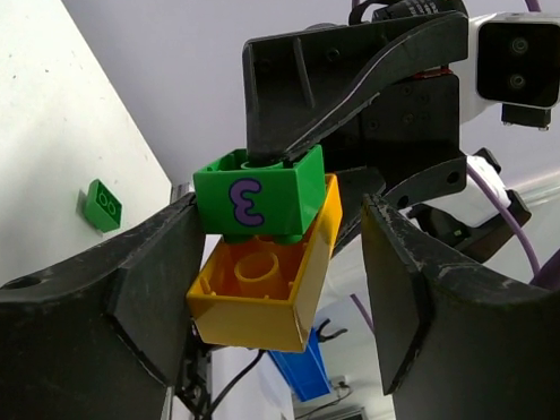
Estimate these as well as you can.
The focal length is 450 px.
- Reading this image like a line of Arabic text, which would you reach first, the green brick at x=101, y=210 or the yellow lego at x=252, y=298?
(A) the green brick (B) the yellow lego
- B
- Suppose the green brick at x=101, y=210 and the yellow lego at x=252, y=298 swapped positions. From the camera's view, which side of the yellow lego at x=252, y=298 would the green brick at x=101, y=210 sit on, left or right?
(A) left (B) right
- B
- If the screen darkens row by row starting at the top, which of the green lego at x=275, y=199 or the yellow lego at x=252, y=298 goes dark first?
(A) the green lego (B) the yellow lego
- A
